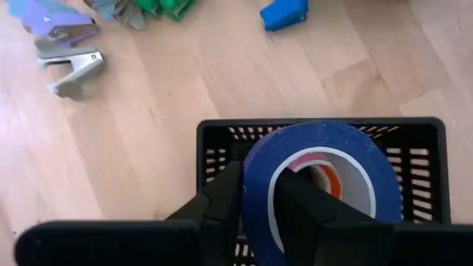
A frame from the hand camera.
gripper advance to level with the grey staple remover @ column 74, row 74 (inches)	4.8
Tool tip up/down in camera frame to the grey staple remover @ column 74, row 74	up
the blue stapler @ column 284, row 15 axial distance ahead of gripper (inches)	4.8
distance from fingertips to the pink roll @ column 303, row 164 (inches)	0.9
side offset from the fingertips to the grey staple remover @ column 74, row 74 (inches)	6.2 to the left
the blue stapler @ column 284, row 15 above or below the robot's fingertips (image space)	above
